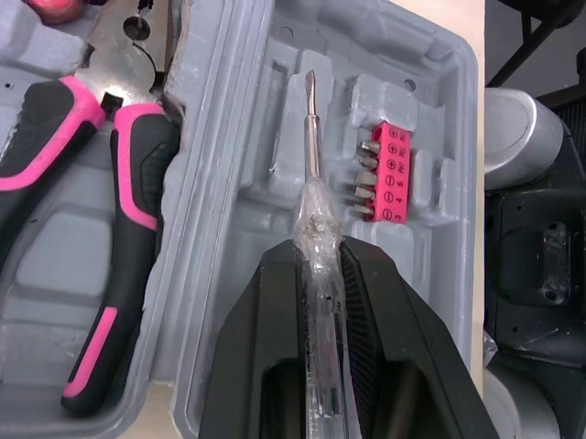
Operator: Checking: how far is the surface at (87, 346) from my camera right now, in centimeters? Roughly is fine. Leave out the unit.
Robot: 11
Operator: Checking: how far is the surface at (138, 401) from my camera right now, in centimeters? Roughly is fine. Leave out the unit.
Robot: 11
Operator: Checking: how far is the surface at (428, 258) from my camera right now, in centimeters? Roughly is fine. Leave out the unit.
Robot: 16
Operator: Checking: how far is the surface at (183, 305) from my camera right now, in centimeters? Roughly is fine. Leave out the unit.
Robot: 12
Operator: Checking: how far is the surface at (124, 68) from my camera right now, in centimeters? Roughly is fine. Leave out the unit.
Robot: 13
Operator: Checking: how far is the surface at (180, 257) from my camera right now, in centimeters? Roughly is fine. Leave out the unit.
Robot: 12
